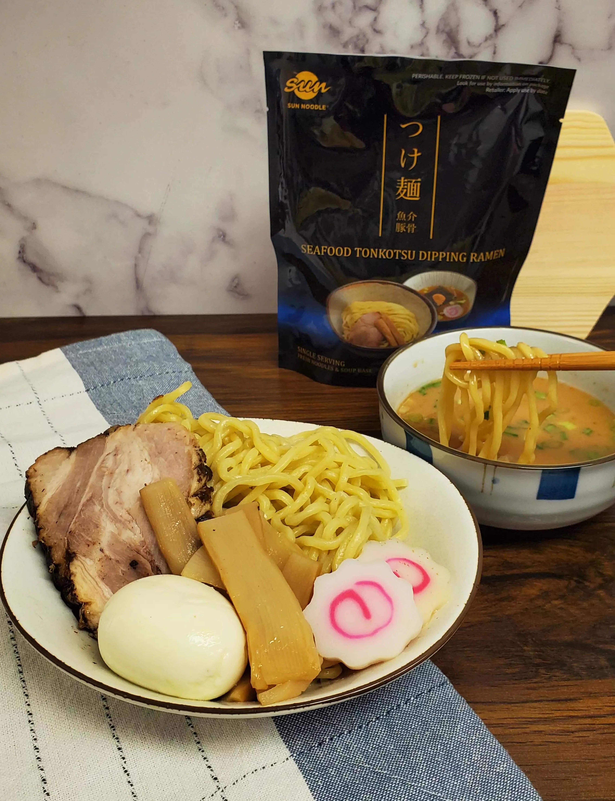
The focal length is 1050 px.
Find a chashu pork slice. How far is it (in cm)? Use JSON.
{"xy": [109, 508], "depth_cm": 43.6}
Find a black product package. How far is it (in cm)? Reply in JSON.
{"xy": [401, 199], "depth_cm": 55.8}
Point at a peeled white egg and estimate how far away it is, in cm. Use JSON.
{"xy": [173, 637], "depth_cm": 37.9}
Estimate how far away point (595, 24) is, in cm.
61.4
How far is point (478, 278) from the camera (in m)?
0.57
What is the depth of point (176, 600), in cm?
39.1
